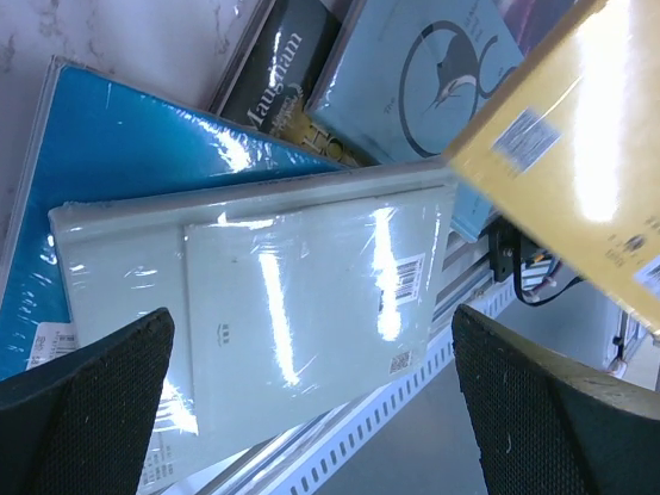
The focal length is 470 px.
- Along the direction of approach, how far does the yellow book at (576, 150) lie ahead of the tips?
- 6.1 cm
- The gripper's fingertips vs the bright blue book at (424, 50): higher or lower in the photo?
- lower
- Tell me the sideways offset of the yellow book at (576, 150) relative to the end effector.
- 10.1 cm to the right
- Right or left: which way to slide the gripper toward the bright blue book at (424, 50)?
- right
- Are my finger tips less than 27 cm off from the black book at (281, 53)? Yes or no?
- yes
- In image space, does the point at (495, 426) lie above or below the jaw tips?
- below
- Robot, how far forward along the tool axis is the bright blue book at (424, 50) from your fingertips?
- 21.1 cm
